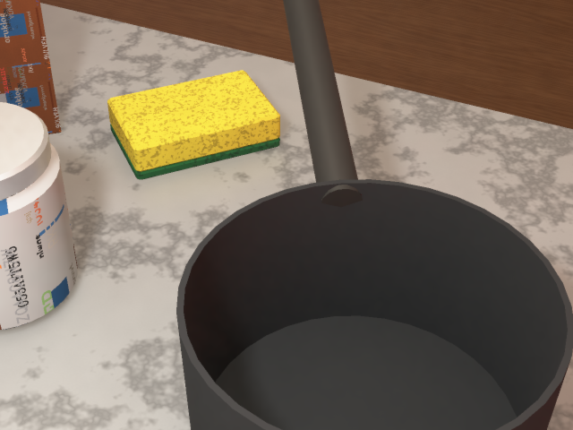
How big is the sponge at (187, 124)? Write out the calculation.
Physical size ≈ 11.1 cm
Endpoints: (116, 141), (271, 105)
Size in pixels = √((271 − 116)² + (141 − 105)²) = 159 px
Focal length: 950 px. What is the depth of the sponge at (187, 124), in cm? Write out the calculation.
Depth = focal length × physical size / size in pixels = 950 × 11.1 / 159 = 66.3 cm
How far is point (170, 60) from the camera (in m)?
0.753
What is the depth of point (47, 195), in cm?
48.8
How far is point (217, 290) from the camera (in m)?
0.460
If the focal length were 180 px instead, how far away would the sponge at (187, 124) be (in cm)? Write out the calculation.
Depth = focal length × physical size / size in pixels = 180 × 11.1 / 159 = 12.6 cm
